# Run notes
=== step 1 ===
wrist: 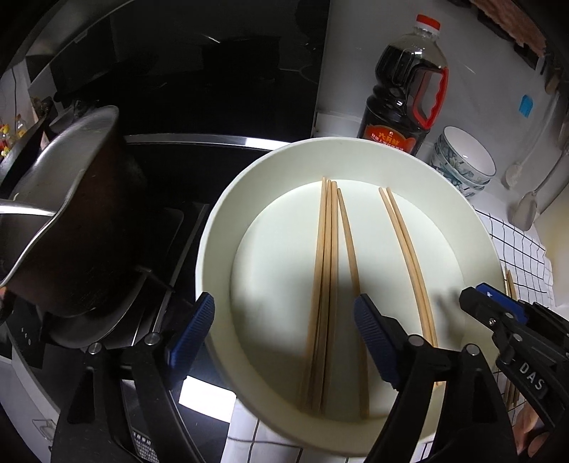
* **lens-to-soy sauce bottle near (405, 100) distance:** 8.0in.
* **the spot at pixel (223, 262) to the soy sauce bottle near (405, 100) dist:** 11.1in.
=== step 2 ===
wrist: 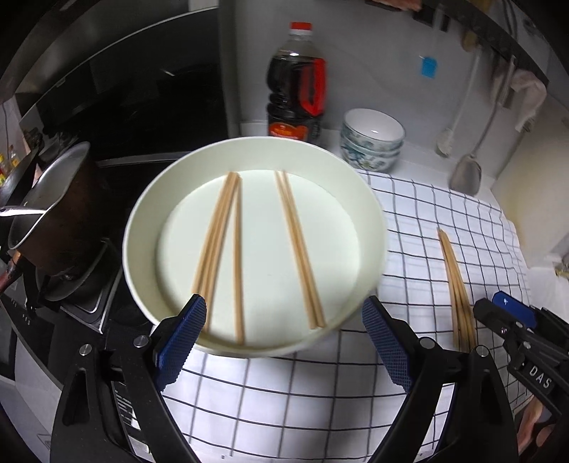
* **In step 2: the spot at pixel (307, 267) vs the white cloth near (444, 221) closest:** The spot at pixel (307, 267).
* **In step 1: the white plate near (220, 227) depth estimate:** 6.5in.
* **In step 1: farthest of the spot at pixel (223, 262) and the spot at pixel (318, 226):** The spot at pixel (318, 226).
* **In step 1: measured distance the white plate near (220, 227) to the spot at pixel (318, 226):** 4.1in.
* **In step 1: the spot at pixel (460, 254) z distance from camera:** 8.2in.
